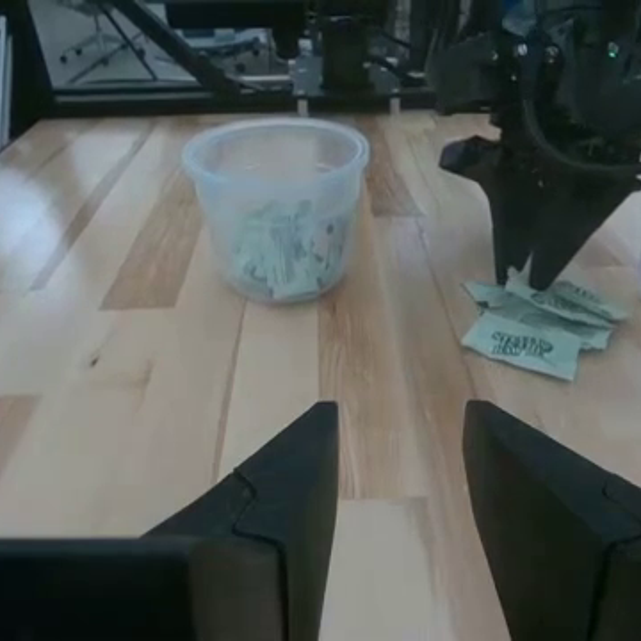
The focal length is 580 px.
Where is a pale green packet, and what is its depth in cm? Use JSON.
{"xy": [542, 349], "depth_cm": 31.3}
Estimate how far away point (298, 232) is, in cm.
31.6
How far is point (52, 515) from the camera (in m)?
0.233
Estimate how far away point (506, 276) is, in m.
0.361
